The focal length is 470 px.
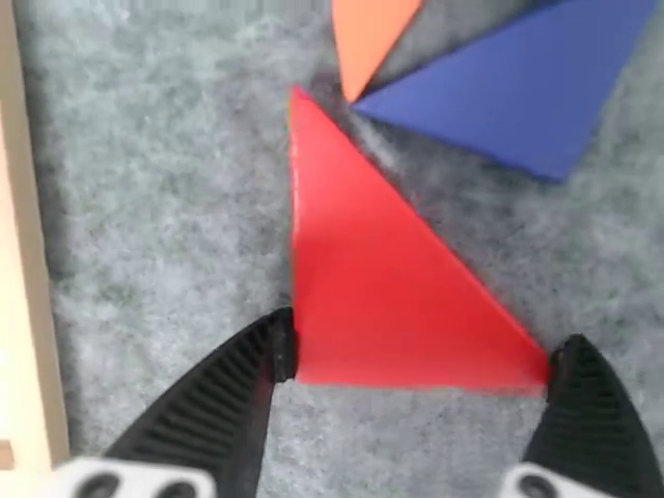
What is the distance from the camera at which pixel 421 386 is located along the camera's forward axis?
120 millimetres

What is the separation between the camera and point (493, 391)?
0.395 ft

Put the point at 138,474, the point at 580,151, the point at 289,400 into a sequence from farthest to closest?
the point at 289,400
the point at 580,151
the point at 138,474

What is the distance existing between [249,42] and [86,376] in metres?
0.095

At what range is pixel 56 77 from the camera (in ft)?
0.335

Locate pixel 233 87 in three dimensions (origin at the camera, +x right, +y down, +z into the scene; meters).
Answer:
(-0.023, -0.035, 0.101)

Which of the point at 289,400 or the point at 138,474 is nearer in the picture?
the point at 138,474

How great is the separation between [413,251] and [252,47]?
0.183 feet

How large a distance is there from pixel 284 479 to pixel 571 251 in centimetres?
9.7

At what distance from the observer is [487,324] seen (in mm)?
112

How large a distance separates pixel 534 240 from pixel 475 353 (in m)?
0.031

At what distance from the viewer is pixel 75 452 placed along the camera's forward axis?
0.132 metres

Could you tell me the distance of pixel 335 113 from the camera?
10.2cm

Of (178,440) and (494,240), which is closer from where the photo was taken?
(178,440)

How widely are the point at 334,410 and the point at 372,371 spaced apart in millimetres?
17

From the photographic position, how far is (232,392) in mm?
95

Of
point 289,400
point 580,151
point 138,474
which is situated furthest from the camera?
point 289,400

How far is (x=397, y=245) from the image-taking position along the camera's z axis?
0.105 metres

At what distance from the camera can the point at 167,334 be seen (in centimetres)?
12.0

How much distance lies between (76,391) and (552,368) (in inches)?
4.81

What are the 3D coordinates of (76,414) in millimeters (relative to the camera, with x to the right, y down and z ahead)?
(-73, 45, 128)

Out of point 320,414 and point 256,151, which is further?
point 320,414

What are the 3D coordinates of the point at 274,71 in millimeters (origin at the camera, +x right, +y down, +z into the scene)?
(-14, -38, 100)
